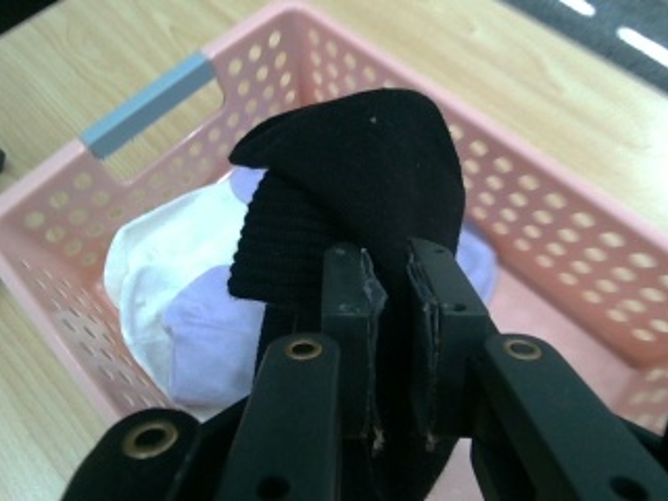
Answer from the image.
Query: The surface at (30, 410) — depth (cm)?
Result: 25.9 centimeters
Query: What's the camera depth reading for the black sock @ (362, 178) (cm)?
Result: 11.7 centimeters
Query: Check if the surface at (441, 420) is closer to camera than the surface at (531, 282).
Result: Yes
